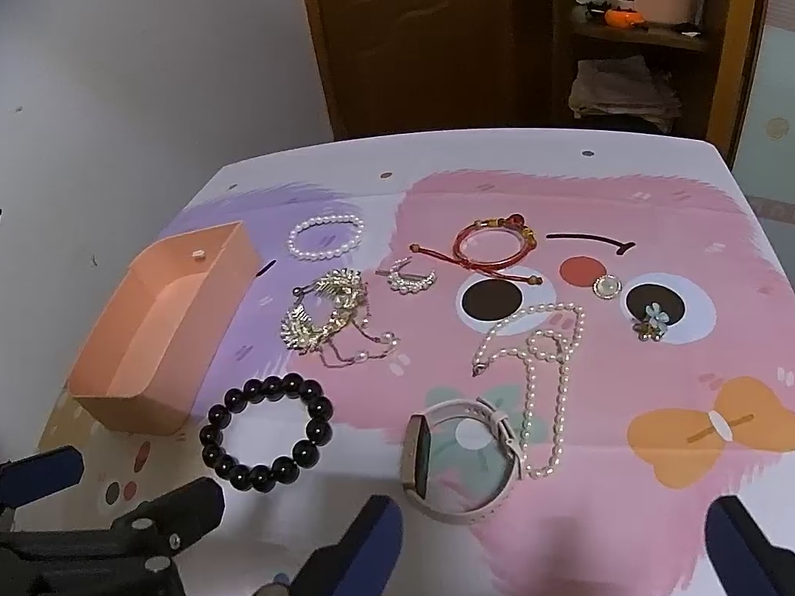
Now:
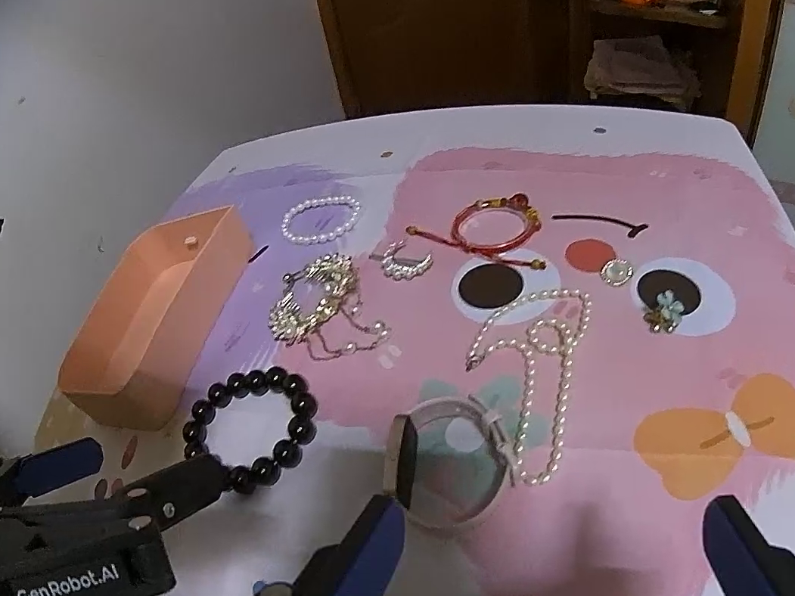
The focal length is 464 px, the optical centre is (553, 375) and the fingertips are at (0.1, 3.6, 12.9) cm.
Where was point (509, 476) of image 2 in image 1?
[517, 469]
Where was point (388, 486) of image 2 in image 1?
[407, 480]
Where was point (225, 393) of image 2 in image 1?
[241, 399]
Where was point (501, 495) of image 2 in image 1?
[510, 486]
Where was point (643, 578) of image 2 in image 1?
[638, 560]
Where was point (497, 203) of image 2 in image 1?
[495, 222]
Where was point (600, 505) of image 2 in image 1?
[597, 495]
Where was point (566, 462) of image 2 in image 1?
[567, 457]
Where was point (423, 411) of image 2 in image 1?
[436, 413]
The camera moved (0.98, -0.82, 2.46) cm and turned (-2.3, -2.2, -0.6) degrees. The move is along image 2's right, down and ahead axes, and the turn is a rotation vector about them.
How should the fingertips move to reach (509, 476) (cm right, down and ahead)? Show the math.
Same point in image 1: (517, 469)
Lens distortion: small
Without the rotation = (517, 469) rotated by (2.3, 2.2, 0.6) degrees = (534, 449)
Parallax in y = 449 - 476 = -27 px
Pixels from centre = 449 - 375 = 74 px
Depth = (focal length · move down - pixels from centre · move ahead) / parallax = (464 · (-0.82) - 74 · 2.46) / (-27) = (-380.48 - 182.04) / (-27) = -562.52 / (-27) = 20.8 cm
Right of the camera = (x - centre x) · depth / focal length = (509 - 553) · 20.8 / 464 = -2.0 cm
Down from the camera = (y - centre y) · depth / focal length = (476 - 375) · 20.8 / 464 = 4.5 cm
Offset = (right, down, depth) - fingertips = (-2.0, 4.5, 20.8) - (0.1, 3.6, 12.9) = (-2.1, 0.9, 7.9) cm
Between the fingers? no
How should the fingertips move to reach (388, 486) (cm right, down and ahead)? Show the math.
Same point in image 1: (407, 480)
Lens distortion: too large to triangulate
Depth by eye ≈ 18.6 cm
Right of the camera ≈ -7.1 cm
Down from the camera ≈ 4.8 cm
Offset = (right, down, depth) - fingertips = (-7.1, 4.8, 18.6) - (0.1, 3.6, 12.9) = (-7.2, 1.2, 5.7) cm
Between the fingers? no
